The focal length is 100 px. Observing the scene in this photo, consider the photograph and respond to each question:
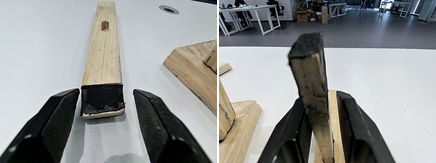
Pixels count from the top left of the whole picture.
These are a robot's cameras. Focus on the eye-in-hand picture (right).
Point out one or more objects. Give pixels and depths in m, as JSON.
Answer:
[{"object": "crossbar", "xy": [310, 85], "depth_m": 0.050}]

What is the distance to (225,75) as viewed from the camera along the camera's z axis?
277mm

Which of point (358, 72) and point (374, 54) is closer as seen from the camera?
point (358, 72)

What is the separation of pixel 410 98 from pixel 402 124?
0.240ft

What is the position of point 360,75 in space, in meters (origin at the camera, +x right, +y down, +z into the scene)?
(0.090, -0.032, 0.270)

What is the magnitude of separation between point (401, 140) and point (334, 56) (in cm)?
28.9

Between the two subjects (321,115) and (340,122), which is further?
(340,122)

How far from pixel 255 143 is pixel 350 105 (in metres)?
0.158

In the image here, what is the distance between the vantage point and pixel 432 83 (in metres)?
0.243

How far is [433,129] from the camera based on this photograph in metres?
0.159

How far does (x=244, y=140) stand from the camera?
138 mm

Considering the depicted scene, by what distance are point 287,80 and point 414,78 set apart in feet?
1.042

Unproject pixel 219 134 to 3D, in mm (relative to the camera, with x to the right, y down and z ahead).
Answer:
(-127, 55, 119)

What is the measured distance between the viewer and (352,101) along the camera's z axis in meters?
0.071

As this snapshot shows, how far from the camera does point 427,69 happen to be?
287 millimetres

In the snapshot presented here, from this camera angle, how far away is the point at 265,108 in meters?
0.192

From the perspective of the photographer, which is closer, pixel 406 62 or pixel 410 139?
pixel 410 139

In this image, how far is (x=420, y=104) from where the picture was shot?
198 millimetres
